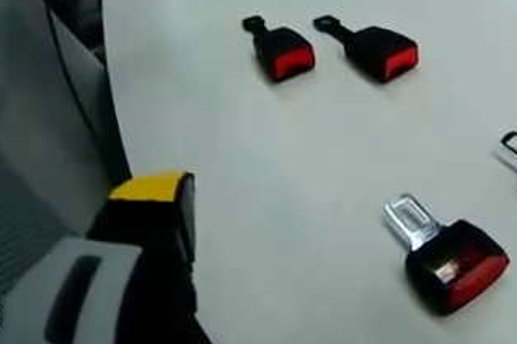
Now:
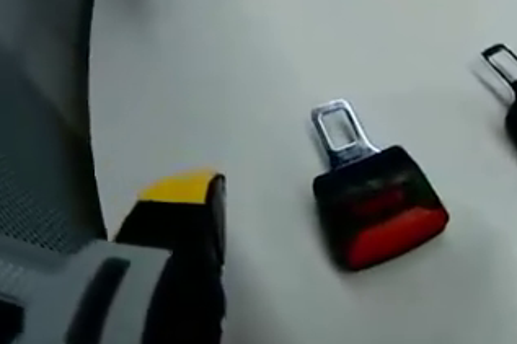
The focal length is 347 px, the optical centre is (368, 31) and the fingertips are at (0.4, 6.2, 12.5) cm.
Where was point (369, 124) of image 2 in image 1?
[427, 209]
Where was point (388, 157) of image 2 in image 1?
[457, 228]
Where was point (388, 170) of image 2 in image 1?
[459, 237]
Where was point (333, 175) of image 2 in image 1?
[419, 250]
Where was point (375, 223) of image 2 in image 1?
[457, 277]
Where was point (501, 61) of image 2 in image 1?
[516, 144]
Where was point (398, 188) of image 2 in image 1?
[470, 248]
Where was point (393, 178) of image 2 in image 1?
[465, 242]
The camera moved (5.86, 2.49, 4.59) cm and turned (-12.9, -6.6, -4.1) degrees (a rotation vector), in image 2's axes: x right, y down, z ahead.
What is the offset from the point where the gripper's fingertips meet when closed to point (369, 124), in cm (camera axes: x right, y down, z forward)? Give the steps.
Same point in image 1: (427, 209)
Lens distortion: large, but it mostly cancels out here
Without the rotation = (427, 209) rotated by (12.9, 6.6, 4.1) degrees = (453, 127)
Disparity in x = 453 - 369 = 84 px
Pixels from centre = 453 - 368 = 85 px
Depth = (focal length × move right - pixels from centre × move ahead) / disparity = (347 × 5.86 - 85 × 4.59) / 84 = (2033.42 - 390.15) / 84 = 1643.27 / 84 = 19.6 cm
Right of the camera ≈ 0.1 cm
Down from the camera ≈ 5.4 cm
From the fingertips = (right, down, depth) - fingertips = (0.1, 5.4, 19.6) - (0.4, 6.2, 12.5) = (-0.3, -0.8, 7.1) cm
Between the fingers? no
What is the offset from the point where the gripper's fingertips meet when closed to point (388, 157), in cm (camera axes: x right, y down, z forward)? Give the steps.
Same point in image 1: (457, 228)
Lens distortion: too large to triangulate
Depth by eye ≈ 14.5 cm
Right of the camera ≈ 0.9 cm
Down from the camera ≈ 5.5 cm
From the fingertips = (right, down, depth) - fingertips = (0.9, 5.5, 14.5) - (0.4, 6.2, 12.5) = (0.5, -0.7, 2.0) cm
Between the fingers? no
